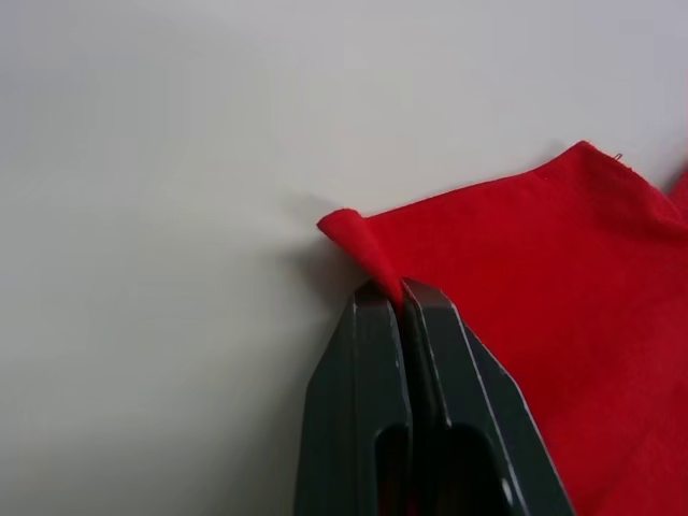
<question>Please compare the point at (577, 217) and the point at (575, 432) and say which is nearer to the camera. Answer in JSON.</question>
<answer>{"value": "point at (575, 432)"}</answer>
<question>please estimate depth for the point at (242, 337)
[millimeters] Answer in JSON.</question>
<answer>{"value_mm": 89}</answer>
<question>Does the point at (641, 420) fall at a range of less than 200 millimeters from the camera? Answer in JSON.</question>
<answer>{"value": true}</answer>
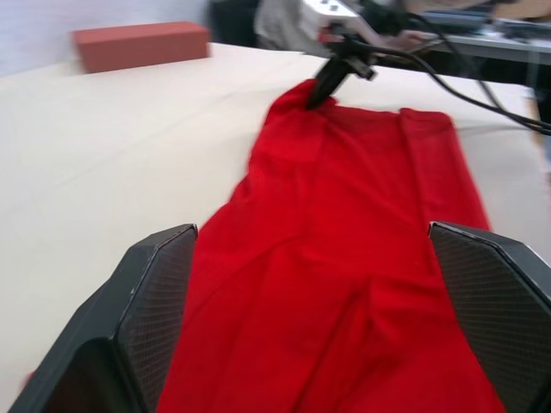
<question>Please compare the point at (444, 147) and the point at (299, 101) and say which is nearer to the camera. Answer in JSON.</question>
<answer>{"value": "point at (444, 147)"}</answer>
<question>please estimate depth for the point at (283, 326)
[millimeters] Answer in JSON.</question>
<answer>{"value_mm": 193}</answer>
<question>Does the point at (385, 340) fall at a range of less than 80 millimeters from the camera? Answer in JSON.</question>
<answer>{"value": false}</answer>
